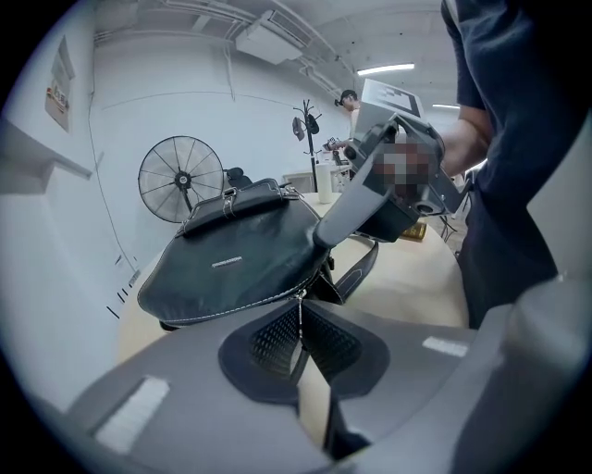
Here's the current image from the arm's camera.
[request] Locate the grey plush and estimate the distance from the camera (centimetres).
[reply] The camera can't see the grey plush from here.
